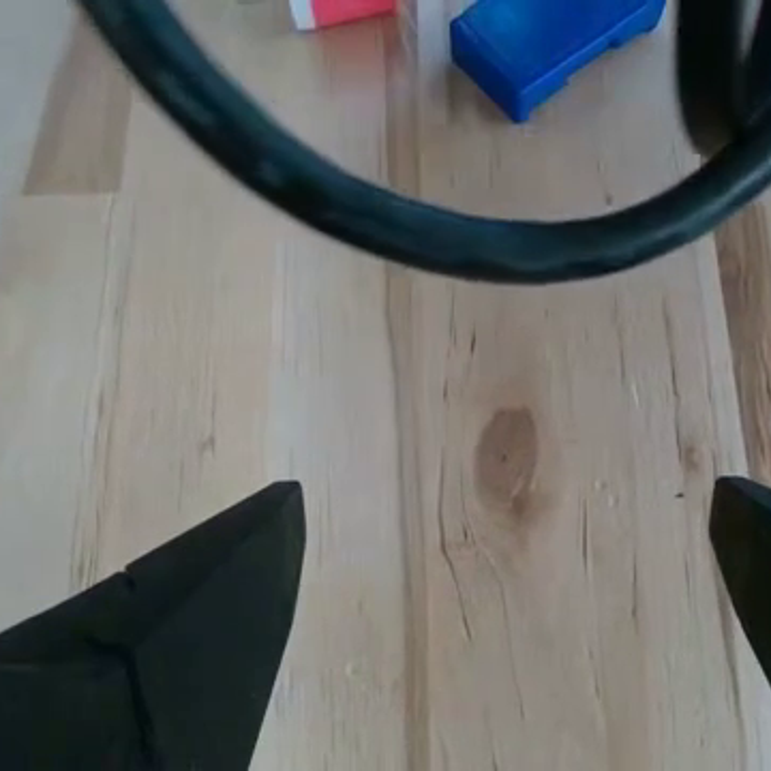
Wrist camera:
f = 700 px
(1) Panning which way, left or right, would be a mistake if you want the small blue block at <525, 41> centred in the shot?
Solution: left
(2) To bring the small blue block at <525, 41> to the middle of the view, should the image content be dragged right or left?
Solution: left
